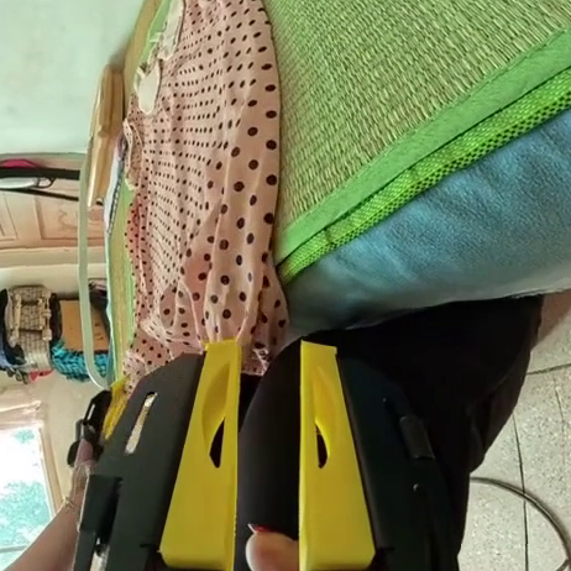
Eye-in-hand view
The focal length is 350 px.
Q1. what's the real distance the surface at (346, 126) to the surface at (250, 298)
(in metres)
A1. 0.116 metres

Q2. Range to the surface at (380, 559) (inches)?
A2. 2.1 inches

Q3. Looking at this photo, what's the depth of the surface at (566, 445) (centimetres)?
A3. 46.0 centimetres

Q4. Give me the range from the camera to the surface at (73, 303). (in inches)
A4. 96.0 inches

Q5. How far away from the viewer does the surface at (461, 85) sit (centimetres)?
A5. 11.8 centimetres

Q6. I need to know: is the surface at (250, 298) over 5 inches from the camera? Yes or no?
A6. Yes

